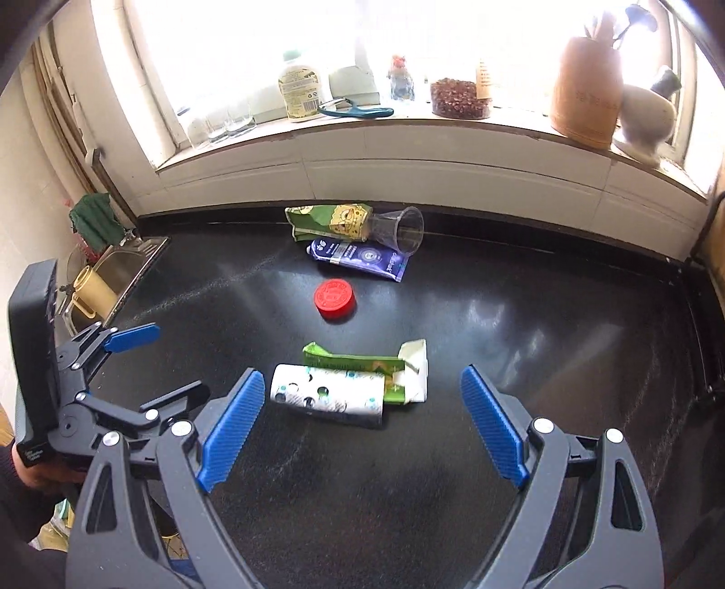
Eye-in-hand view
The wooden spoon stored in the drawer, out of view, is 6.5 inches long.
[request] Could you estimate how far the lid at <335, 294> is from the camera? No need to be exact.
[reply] ~14 inches
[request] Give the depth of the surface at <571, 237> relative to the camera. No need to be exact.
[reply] ~12 inches
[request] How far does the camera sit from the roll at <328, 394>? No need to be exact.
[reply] ~10 inches
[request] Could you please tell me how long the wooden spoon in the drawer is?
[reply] The wooden spoon in the drawer is 6.5 inches long.
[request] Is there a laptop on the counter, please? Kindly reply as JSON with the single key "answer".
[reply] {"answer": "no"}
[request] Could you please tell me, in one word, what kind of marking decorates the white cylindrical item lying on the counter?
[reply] Dots
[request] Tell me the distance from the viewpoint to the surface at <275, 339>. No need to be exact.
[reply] ~13 inches
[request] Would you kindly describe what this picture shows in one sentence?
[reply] Gripper jaws with blue pads reach over a black kitchen counter holding several small items, with a sink to the left and a bright windowsill lined with containers behind.
